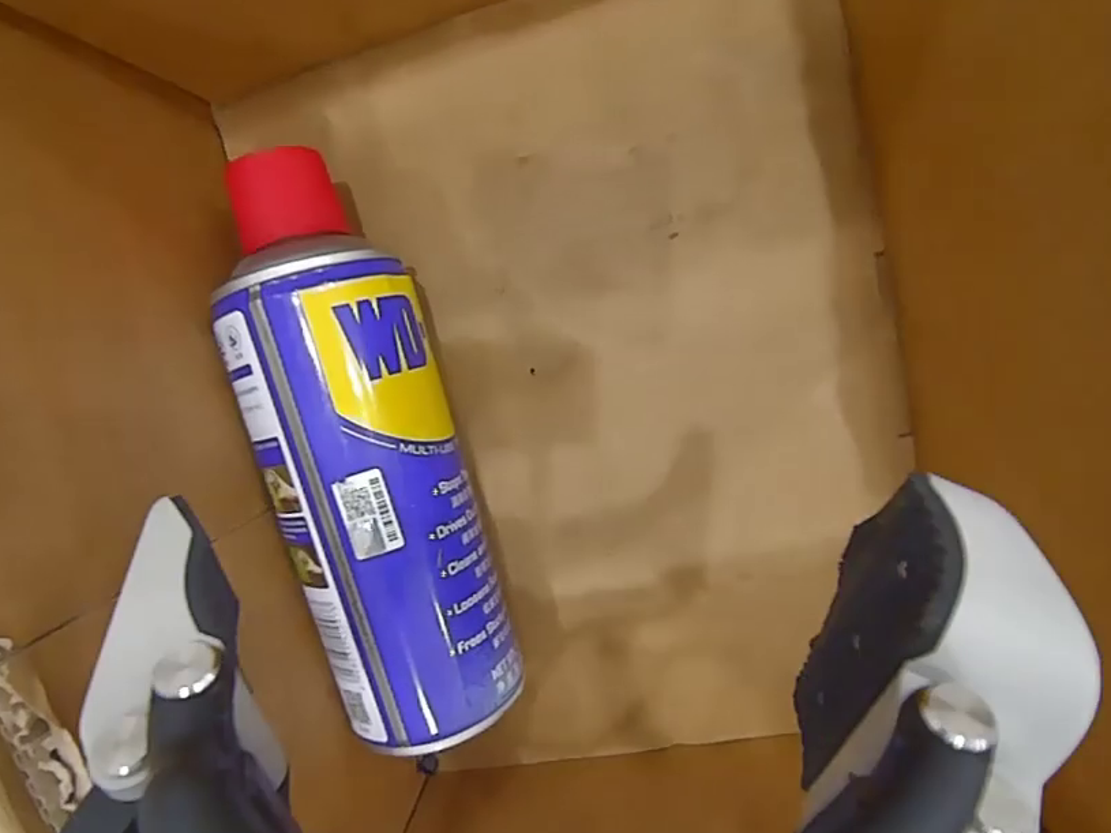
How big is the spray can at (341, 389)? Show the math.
Real span ≈ 19.7 cm
Edge pixels: (261, 151), (460, 743)
Span in the image = √((460 - 261)² + (743 - 151)²) = 625 px
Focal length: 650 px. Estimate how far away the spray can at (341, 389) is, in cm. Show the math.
Depth = focal length × real span / span in the image = 650 × 19.7 / 625 = 20.5 cm
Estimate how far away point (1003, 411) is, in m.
0.165
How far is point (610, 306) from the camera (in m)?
0.232
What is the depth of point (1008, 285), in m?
0.151
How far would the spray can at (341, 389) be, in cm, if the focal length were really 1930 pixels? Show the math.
Depth = focal length × real span / span in the image = 1930 × 19.7 / 625 = 60.8 cm
